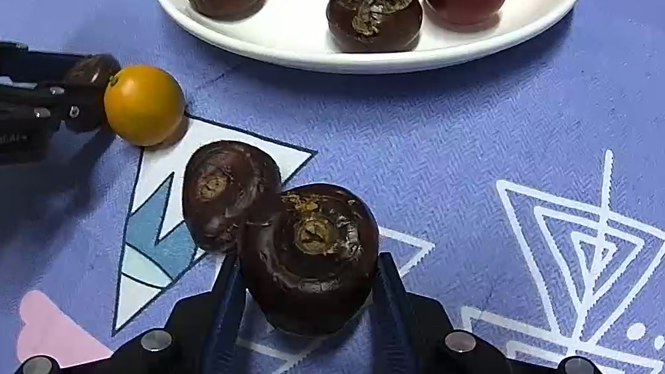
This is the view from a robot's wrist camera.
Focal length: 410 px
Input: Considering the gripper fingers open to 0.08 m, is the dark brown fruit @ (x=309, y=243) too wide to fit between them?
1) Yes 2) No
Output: 2
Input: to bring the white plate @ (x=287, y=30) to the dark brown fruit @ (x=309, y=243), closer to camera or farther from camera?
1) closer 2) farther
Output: 1
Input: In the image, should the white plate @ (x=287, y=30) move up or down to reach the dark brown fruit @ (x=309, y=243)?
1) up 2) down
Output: 2
